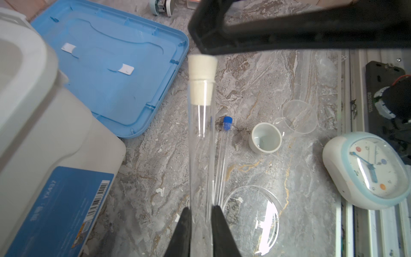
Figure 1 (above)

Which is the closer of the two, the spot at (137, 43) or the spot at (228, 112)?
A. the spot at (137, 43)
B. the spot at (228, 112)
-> B.
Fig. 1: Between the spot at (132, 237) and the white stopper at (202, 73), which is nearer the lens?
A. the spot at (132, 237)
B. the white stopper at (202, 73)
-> B.
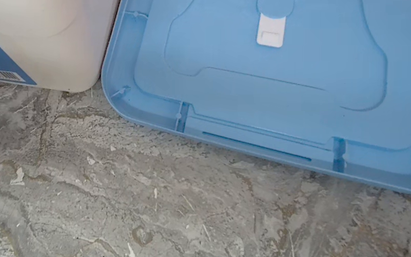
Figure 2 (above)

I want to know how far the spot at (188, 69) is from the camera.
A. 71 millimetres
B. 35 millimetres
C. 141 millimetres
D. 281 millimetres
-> D.
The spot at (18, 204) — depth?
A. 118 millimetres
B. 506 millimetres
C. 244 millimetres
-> C.
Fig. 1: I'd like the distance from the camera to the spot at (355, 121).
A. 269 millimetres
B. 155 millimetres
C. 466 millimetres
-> A.
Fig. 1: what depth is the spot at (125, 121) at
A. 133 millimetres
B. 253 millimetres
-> B.
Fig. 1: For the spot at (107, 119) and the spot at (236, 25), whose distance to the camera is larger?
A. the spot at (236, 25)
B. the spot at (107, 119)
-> B.
